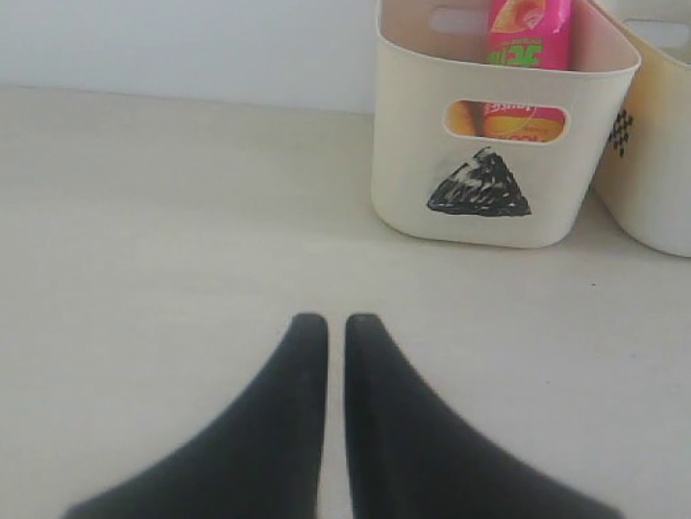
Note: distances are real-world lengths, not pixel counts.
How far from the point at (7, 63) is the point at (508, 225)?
20.9in
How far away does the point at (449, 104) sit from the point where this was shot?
16.2in
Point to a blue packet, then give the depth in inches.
Not in frame
